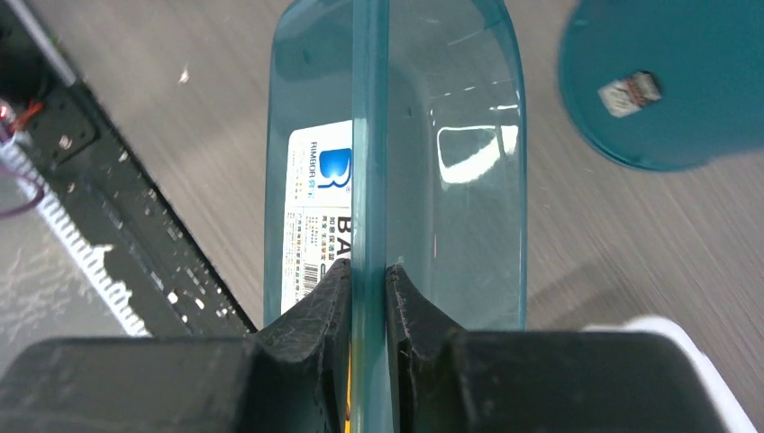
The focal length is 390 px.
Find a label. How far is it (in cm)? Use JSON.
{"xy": [630, 94], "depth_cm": 35.0}
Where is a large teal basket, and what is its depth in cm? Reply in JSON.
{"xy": [691, 41], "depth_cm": 27.3}
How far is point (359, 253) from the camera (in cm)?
13.0
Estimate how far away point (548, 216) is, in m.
0.461
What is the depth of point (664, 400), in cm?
3.1
